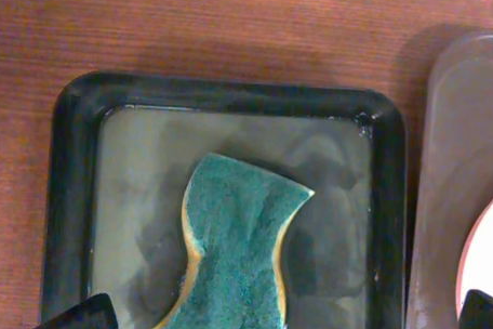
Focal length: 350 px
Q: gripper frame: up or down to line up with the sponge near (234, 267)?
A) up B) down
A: B)
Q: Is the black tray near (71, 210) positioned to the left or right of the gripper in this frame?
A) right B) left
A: B)
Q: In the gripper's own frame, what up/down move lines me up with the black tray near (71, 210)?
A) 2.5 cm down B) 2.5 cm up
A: A)
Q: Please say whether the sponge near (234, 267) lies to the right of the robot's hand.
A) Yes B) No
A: B)
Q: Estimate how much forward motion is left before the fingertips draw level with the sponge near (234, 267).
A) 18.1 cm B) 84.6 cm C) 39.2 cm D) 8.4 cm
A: D)
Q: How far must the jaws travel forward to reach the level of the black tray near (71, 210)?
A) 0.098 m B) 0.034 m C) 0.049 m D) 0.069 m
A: A)
